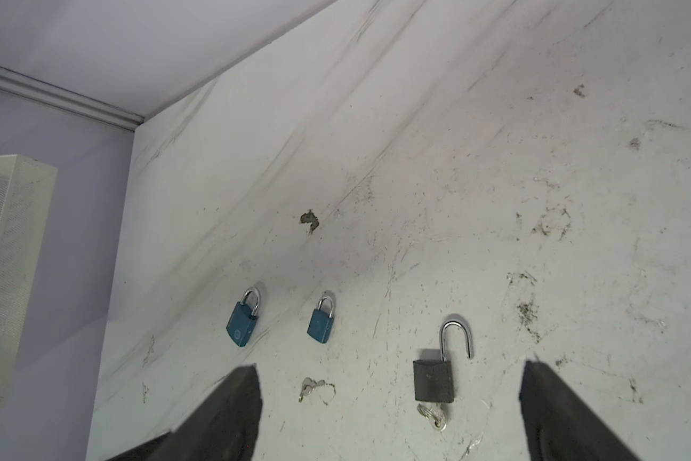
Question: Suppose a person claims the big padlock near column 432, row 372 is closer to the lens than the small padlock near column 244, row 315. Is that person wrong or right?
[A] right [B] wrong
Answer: A

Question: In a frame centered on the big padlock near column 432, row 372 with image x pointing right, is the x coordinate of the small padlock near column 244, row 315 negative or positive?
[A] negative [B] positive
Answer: A

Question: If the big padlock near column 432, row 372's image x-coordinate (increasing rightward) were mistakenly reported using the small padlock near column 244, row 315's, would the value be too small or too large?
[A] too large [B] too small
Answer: B

